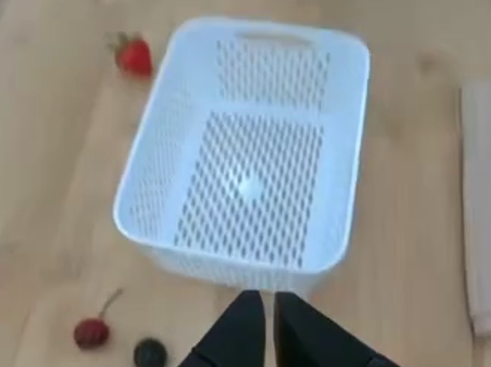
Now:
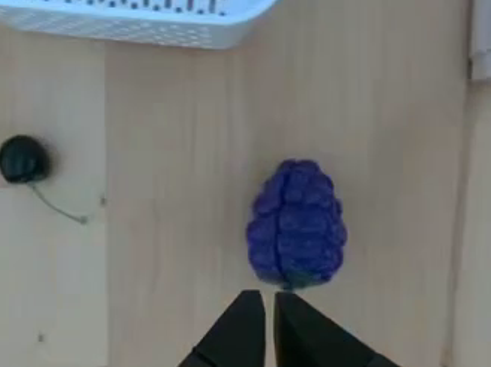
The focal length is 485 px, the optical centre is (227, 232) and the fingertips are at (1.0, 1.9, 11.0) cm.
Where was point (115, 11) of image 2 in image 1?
[230, 256]
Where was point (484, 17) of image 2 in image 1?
[476, 290]
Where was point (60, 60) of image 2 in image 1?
[185, 292]
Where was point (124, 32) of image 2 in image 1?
[234, 274]
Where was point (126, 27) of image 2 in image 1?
[235, 270]
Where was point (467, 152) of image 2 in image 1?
out of view
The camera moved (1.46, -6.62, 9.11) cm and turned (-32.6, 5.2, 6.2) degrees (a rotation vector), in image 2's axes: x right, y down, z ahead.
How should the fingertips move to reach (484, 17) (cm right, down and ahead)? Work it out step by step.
Same point in image 1: (476, 290)
Lens distortion: small
With the camera's turn undone = (476, 290) rotated by (32.6, -5.2, -6.2) degrees = (436, -27)
Disparity in x = 436 - 484 = -48 px
Pixels from centre = 436 - 227 = 209 px
Depth = (focal length * move right - pixels from centre * move ahead) / disparity = (485 * 1.46 - 209 * 9.11) / (-48) = (708.1 - 1903.99) / (-48) = -1195.89 / (-48) = 24.9 cm
Right of the camera ≈ 13.4 cm
Down from the camera ≈ -11.2 cm
Offset = (right, down, depth) - fingertips = (13.4, -11.2, 24.9) - (1.0, 1.9, 11.0) = (12.4, -13.1, 13.9) cm
Would closing now pinch that exact spot? no
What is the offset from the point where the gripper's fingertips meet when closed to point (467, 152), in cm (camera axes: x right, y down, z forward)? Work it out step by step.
Same point in image 1: out of view, so can't triangulate
Depth by eye ≈ 25.7 cm
Right of the camera = (x - centre x) * depth / focal length = (467 - 227) * 25.7 / 485 = 12.7 cm
Down from the camera = (y - centre y) * depth / focal length = (152 - 232) * 25.7 / 485 = -4.2 cm
Offset = (right, down, depth) - fingertips = (12.7, -4.2, 25.7) - (1.0, 1.9, 11.0) = (11.7, -6.1, 14.7) cm
Would closing now pinch that exact spot? no
